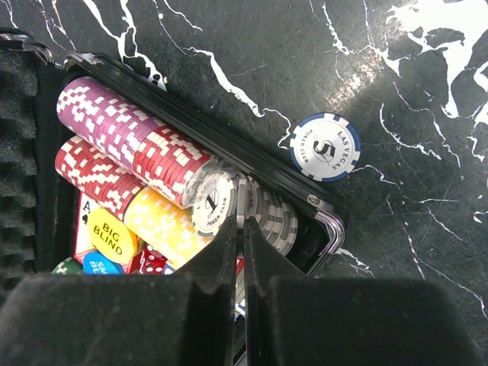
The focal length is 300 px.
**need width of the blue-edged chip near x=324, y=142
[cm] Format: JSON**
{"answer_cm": 4}

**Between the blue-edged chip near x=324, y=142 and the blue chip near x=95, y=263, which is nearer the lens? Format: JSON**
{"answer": "blue-edged chip"}

